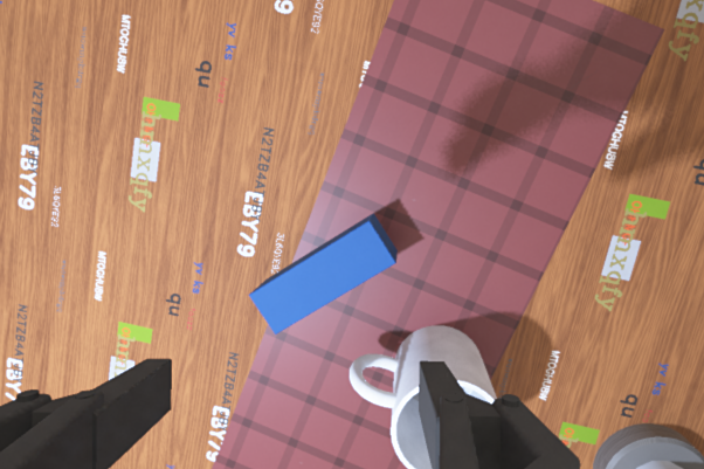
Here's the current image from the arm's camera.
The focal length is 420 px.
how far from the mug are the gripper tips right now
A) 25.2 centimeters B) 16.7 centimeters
B
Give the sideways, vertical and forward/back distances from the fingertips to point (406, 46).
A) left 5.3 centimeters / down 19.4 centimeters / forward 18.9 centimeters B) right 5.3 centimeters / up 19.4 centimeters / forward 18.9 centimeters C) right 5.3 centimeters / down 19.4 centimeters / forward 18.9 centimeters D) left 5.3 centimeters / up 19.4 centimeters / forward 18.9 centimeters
B
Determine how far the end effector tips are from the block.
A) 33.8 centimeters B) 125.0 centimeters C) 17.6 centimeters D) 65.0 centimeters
C
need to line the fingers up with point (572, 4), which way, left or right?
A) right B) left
A
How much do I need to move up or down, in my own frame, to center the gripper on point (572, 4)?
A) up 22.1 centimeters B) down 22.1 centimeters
A
